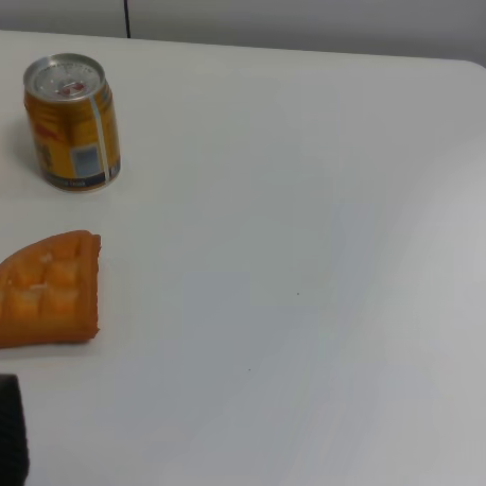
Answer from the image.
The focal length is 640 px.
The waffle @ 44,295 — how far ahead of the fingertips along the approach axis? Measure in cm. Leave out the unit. 28.2
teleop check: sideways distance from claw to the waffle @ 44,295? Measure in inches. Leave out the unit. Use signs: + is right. -5.4
